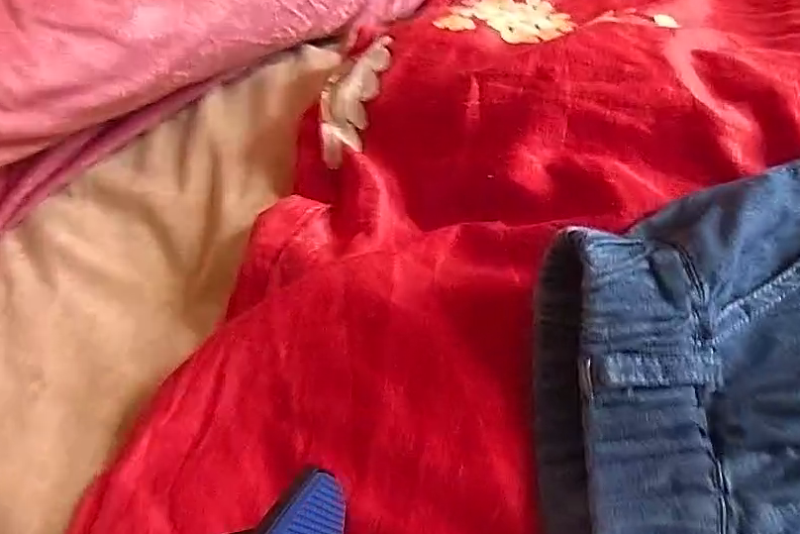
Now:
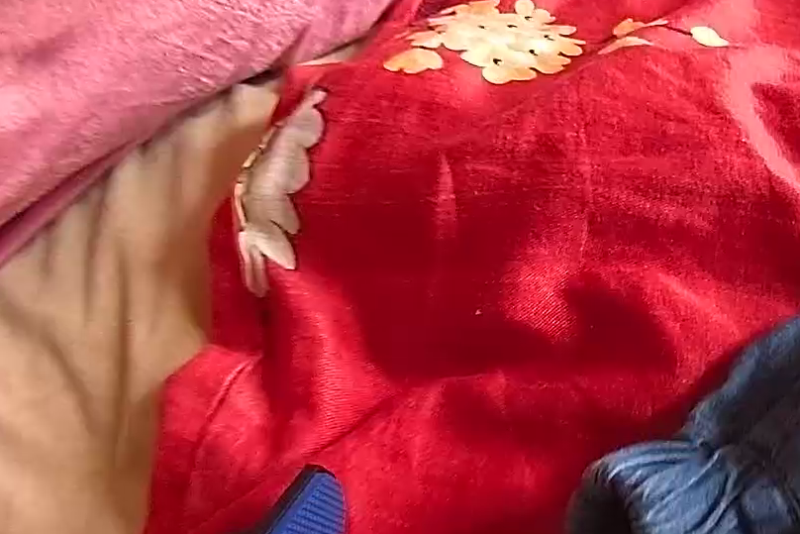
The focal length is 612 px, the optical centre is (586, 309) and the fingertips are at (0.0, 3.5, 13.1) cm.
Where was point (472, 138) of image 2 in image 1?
[494, 67]
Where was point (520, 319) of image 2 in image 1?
[518, 181]
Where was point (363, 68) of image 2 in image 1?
[418, 25]
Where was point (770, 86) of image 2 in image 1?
[706, 51]
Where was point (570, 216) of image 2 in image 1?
[556, 116]
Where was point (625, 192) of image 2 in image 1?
[592, 103]
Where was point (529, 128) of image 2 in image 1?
[531, 63]
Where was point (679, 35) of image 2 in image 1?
[644, 18]
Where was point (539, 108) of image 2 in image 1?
[539, 52]
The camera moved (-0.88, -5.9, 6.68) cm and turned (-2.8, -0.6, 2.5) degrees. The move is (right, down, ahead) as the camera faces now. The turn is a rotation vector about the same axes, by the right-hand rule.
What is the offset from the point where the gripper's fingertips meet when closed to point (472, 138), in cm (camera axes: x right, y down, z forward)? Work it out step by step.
Match in image 1: (494, 67)
Lens distortion: too large to triangulate
Estimated depth ≈ 15.4 cm
Right of the camera ≈ -3.0 cm
Down from the camera ≈ -4.5 cm
Offset = (right, down, depth) − fingertips = (-3.0, -4.5, 15.4) − (0.0, 3.5, 13.1) = (-3.0, -8.0, 2.3) cm
Between the fingers? no
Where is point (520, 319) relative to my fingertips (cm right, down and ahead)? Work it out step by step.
Match in image 1: (518, 181)
Lens distortion: small
Corrected for the turn = (518, 181) rotated by (2.8, 0.6, -2.5) degrees = (518, 153)
Disparity in y = 153 − 319 = -166 px
Pixels from centre = 153 − 309 = -156 px
Depth = (focal length × move down − pixels from centre × move ahead) ÷ disparity = (612 × (-5.9) − (-156) × 6.68) ÷ (-166) = (-3610.8 − (-1042.08)) ÷ (-166) = -2568.72 ÷ (-166) = 15.5 cm
Right of the camera = (x − centre x) × depth ÷ focal length = (520 − 586) × 15.5 ÷ 612 = -1.7 cm
Down from the camera = (y − centre y) × depth ÷ focal length = (319 − 309) × 15.5 ÷ 612 = 0.3 cm
Offset = (right, down, depth) − fingertips = (-1.7, 0.3, 15.5) − (0.0, 3.5, 13.1) = (-1.7, -3.2, 2.4) cm
Between the fingers? no
